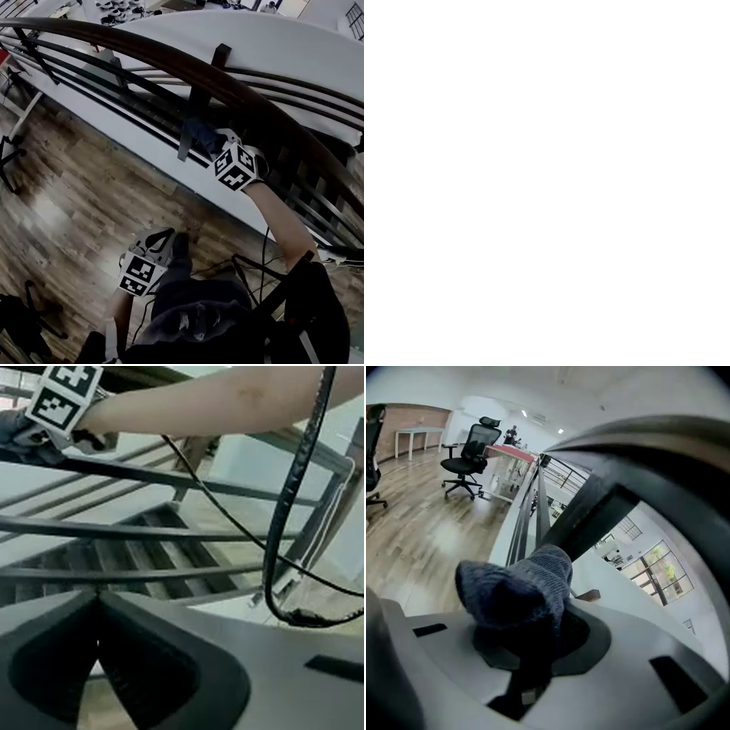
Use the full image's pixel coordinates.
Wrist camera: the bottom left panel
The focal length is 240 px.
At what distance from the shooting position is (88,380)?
8.98 inches

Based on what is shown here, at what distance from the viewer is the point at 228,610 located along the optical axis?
1349mm

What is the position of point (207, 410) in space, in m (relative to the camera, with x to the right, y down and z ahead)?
(0.041, -0.166, 0.272)

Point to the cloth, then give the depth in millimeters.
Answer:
(5, 427), 264 millimeters

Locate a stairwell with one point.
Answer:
(109,548)

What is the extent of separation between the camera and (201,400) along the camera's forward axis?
264mm

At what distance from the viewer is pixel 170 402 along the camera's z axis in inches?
10.54

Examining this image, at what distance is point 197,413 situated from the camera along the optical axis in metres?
0.275

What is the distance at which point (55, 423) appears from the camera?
0.806 feet

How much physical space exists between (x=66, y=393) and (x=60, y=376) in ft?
0.077

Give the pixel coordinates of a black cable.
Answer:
(306, 456)

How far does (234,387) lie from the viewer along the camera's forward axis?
25.5 centimetres

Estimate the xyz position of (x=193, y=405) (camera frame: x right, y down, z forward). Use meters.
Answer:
(0.024, -0.173, 0.269)

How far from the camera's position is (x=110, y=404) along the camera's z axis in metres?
0.260
